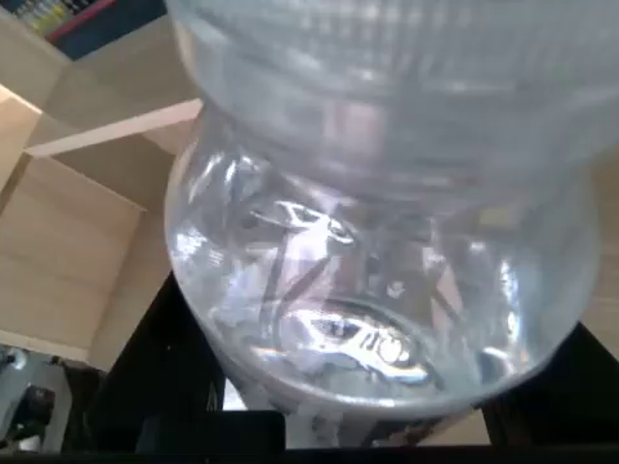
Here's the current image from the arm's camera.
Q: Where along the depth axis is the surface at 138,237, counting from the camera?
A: 0.878 m
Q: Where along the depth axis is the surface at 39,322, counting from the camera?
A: 0.755 m
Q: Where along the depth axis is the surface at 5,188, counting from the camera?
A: 0.707 m
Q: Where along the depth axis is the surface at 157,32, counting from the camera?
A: 0.623 m
